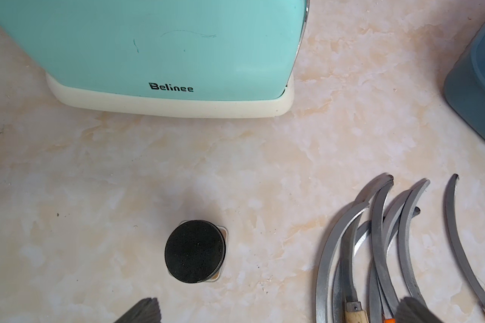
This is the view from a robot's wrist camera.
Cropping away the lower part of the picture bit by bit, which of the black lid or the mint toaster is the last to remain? the mint toaster
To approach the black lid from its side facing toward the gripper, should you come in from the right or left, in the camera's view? right
